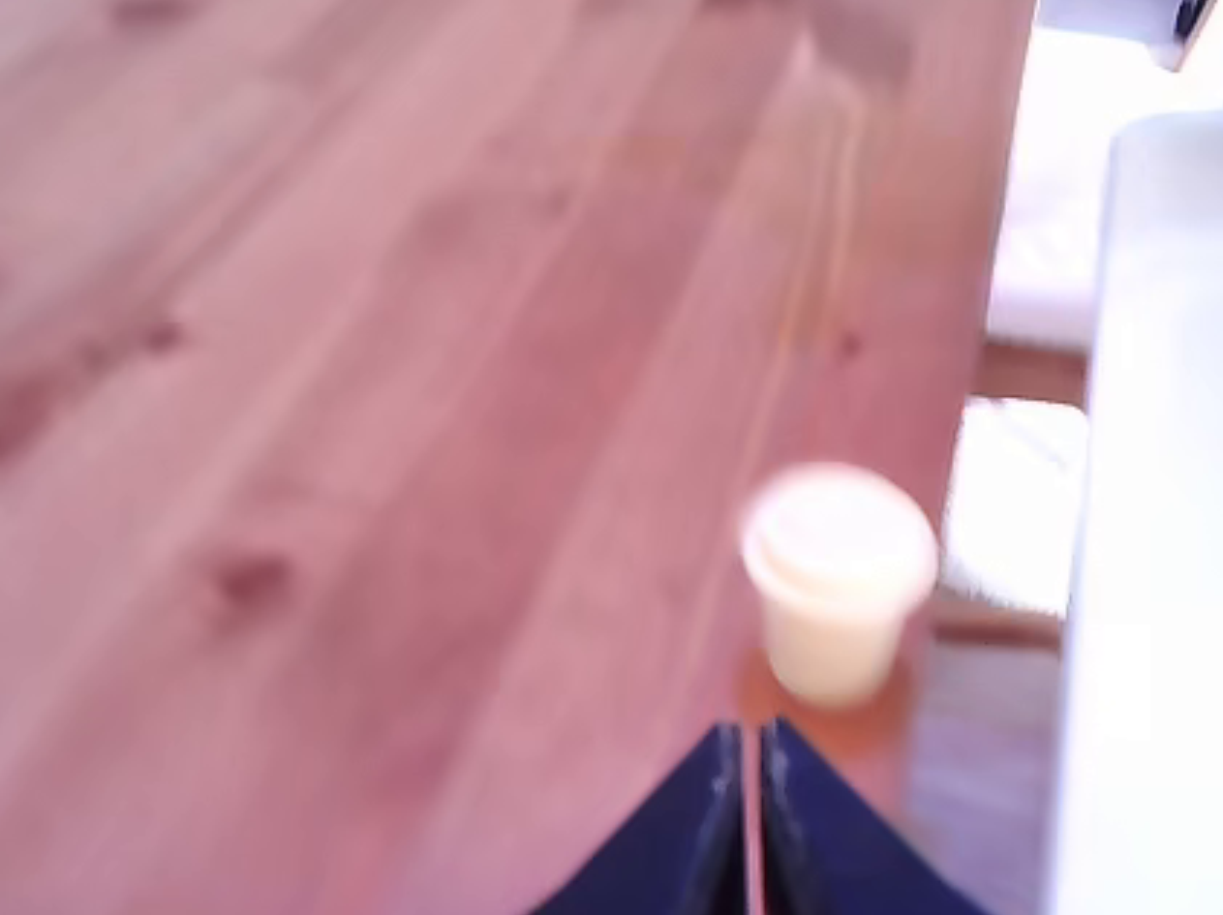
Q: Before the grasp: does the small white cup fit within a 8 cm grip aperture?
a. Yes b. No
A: a.
